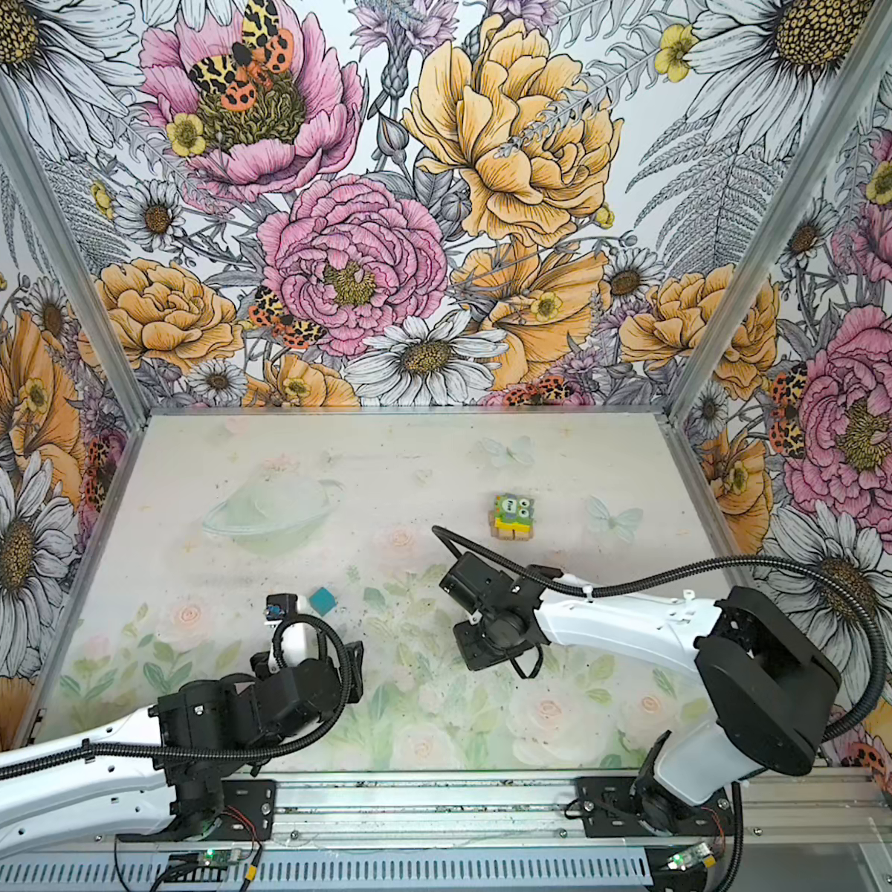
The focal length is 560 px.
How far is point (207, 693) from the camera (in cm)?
55.8
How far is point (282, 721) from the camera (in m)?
0.564
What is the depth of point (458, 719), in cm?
83.4
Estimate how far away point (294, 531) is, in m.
1.044
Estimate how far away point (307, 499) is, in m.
1.093
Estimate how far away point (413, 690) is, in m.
0.857
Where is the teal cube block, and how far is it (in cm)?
(322, 600), 93.4 cm
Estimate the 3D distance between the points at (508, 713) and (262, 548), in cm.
49.3
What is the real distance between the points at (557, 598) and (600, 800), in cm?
36.2
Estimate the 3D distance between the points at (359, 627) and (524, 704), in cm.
27.8
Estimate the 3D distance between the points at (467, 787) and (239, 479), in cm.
67.1
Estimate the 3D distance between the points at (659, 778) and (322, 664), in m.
0.409
